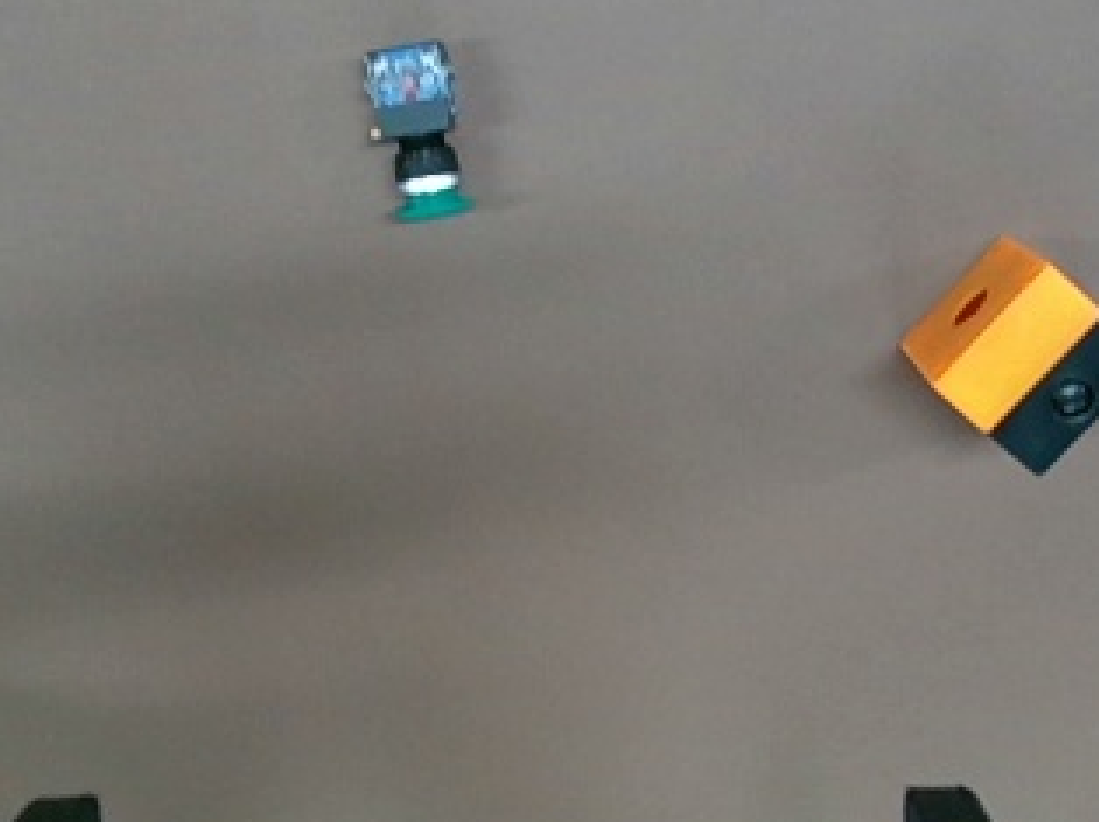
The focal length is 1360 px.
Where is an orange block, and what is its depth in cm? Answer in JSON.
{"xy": [1013, 316], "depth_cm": 57.4}
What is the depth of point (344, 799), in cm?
71.9
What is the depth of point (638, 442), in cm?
66.9
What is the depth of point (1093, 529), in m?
0.676
